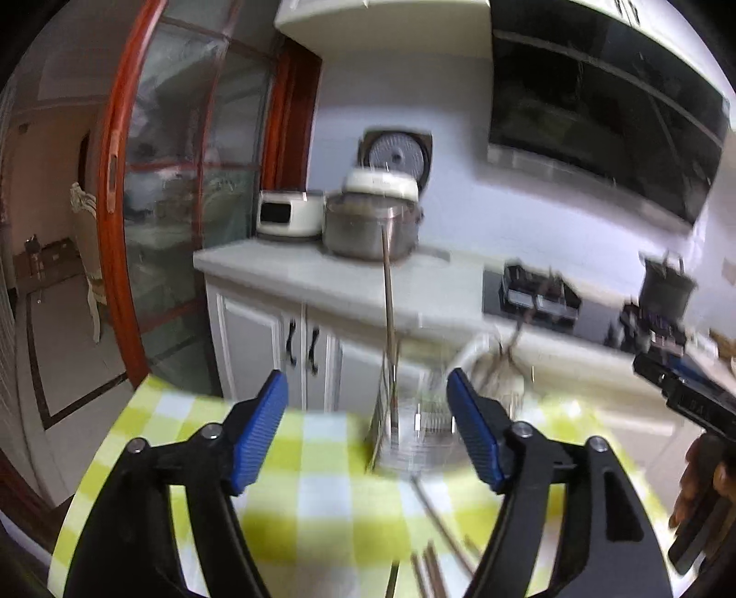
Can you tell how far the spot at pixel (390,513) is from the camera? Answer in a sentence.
The spot at pixel (390,513) is at a depth of 24.4 centimeters.
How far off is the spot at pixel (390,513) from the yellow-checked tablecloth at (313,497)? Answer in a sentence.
Measured point to point, the yellow-checked tablecloth at (313,497) and the spot at pixel (390,513) are 8.6 centimeters apart.
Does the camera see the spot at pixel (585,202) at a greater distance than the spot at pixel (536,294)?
Yep.
